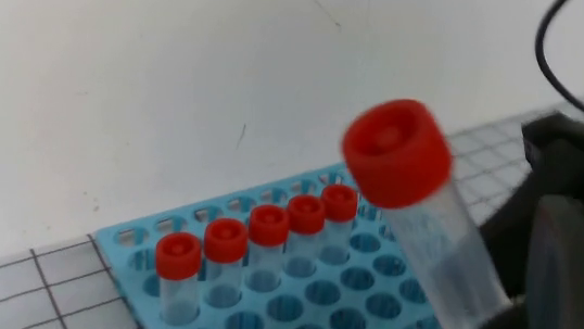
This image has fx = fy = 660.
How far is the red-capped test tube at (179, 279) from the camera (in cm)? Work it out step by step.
True size: about 2.4 cm
Edges: (160, 279), (197, 279)
Size in pixels = 197 - 160 = 37 px
Distance from the camera = focal length * true size / size in pixels = 660 * 2.4 / 37 = 42.8 cm
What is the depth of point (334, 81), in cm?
71.3
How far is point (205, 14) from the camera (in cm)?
59.3
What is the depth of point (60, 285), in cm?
55.4
